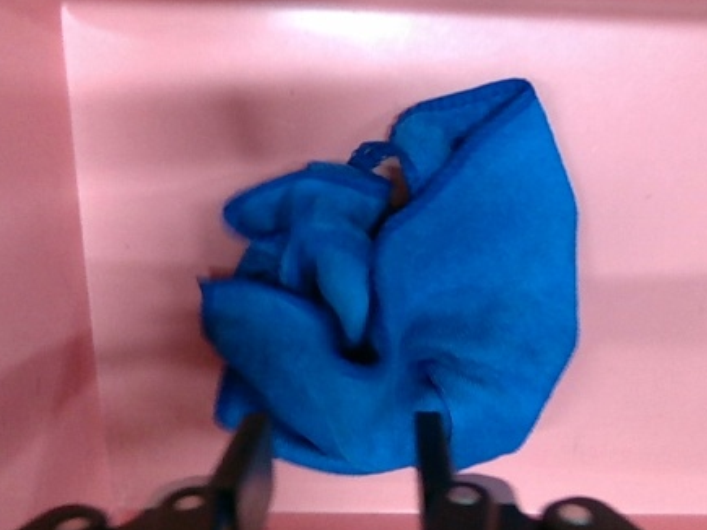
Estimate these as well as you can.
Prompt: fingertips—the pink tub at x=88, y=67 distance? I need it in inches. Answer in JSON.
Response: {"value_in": 6.4}

